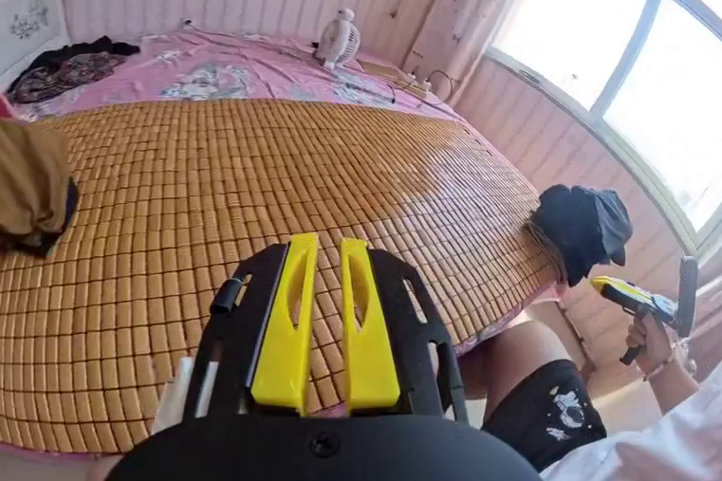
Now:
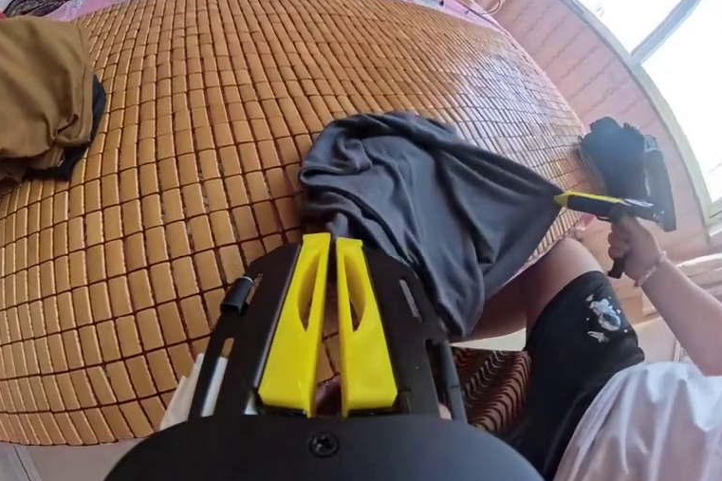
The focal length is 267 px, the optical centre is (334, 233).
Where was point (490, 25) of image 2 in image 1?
[443, 114]
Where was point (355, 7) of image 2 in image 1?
[298, 117]
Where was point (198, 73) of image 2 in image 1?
[148, 186]
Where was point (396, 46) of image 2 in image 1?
[327, 153]
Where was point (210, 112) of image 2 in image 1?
[149, 221]
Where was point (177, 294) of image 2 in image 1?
[101, 358]
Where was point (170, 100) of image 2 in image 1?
[123, 207]
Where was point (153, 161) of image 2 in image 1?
[101, 257]
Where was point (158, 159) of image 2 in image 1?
[105, 256]
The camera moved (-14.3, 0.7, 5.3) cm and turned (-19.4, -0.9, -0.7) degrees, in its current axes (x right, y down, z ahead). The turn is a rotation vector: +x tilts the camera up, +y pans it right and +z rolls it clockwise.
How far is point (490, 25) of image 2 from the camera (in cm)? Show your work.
Same point in image 1: (443, 114)
Lens distortion: too large to triangulate
Depth ≈ 88.7 cm
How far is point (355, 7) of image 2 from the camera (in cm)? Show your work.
Same point in image 1: (298, 117)
Lens distortion: too large to triangulate
Depth ≈ 54.6 cm
